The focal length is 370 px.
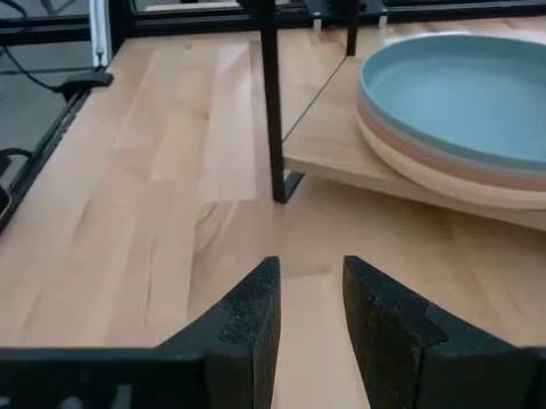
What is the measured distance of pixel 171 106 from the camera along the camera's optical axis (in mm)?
406

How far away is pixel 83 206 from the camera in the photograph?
288 millimetres

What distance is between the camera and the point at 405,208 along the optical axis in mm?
276

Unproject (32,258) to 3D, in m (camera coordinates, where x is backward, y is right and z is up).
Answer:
(-0.250, -0.162, -0.036)

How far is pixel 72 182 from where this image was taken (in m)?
0.312

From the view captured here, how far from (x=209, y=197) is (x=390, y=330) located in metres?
0.235

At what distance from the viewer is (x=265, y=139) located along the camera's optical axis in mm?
351

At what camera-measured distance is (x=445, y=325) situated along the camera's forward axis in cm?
6.4

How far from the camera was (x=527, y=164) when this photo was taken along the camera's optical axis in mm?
178

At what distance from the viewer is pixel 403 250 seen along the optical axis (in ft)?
0.809

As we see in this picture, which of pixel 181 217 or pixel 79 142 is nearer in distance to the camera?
pixel 181 217

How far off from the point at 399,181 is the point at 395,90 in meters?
0.082

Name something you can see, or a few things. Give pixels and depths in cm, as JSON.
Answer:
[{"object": "wooden shelf board", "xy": [331, 134], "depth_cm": 27.3}]

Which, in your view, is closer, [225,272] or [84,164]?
[225,272]

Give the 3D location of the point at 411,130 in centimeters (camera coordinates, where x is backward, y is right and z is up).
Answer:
(-20.4, 7.7, 4.1)

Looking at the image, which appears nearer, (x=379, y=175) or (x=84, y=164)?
(x=379, y=175)

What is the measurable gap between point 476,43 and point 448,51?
23 mm

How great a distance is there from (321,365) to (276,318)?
119mm
